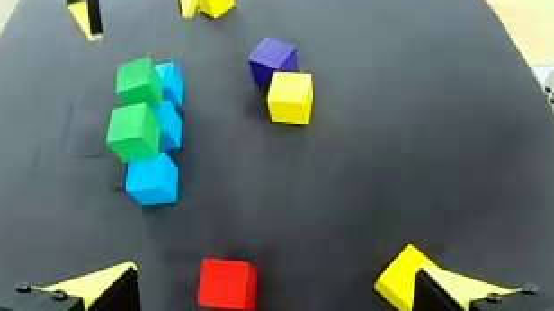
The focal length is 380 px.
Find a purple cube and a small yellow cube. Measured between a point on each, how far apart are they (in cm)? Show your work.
Purple cube: at (276, 56), depth ~ 31.2 cm
Small yellow cube: at (290, 88), depth ~ 29.2 cm
Offset in the image plane ~ 3.2 cm
Depth offset = 31.2 - 29.2 = 2.0 cm
Total distance = sqrt(offset in the image plane**2 + depth offset**2) = sqrt(3.2**2 + 2.0**2) = 3.8 cm
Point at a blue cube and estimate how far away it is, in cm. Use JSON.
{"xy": [151, 178], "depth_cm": 26.6}
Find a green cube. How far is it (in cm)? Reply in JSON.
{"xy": [135, 128], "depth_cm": 25.5}
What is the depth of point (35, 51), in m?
0.435
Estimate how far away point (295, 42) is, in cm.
36.2
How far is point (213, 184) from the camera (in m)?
0.291
